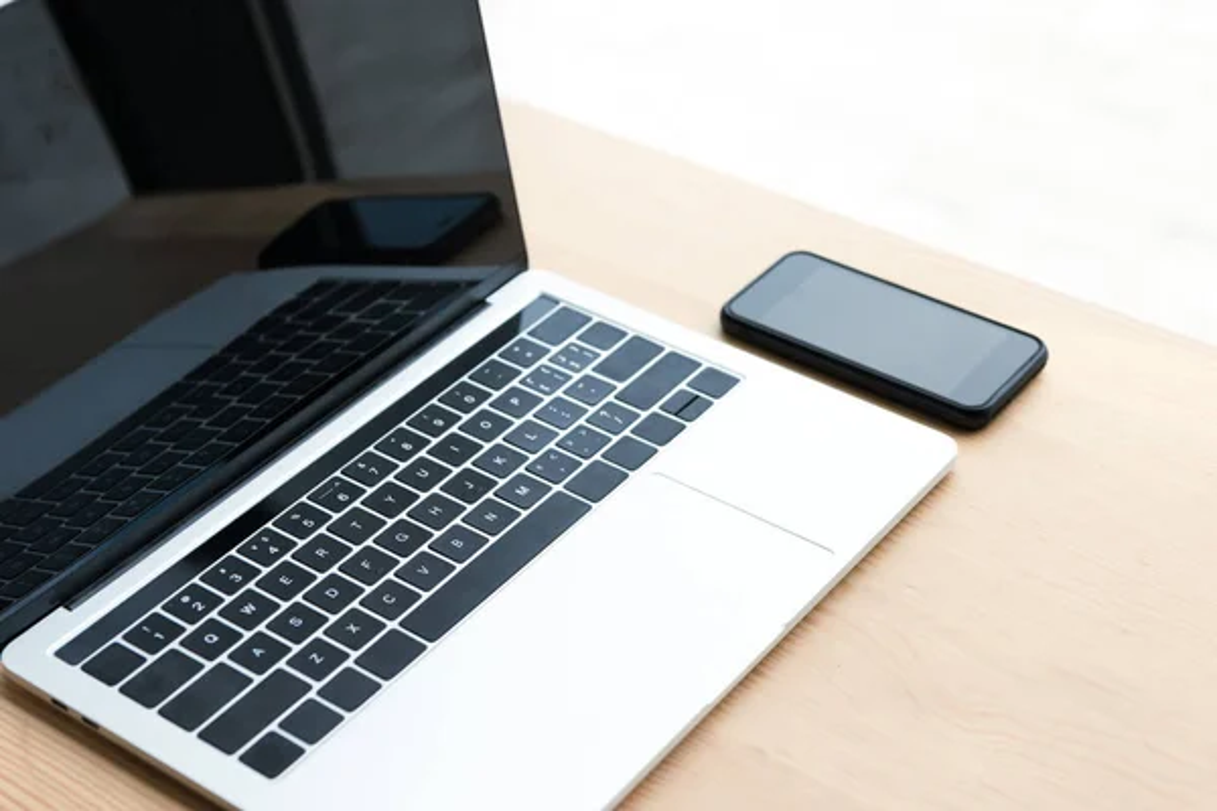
In camera coordinates, the surface at [1009, 301] has a depth of 101.7 cm.
Comparing the surface at [390, 43] and the surface at [575, 193], the smaller distance from the camera belongs to the surface at [390, 43].
The depth at the black smartphone near [885, 339] is 98.6 cm.
The picture puts the laptop keyboard near [392, 536] at a depth of 90.8 cm.
Seen from the camera, the surface at [686, 536] lies at a depth of 90.5 cm.
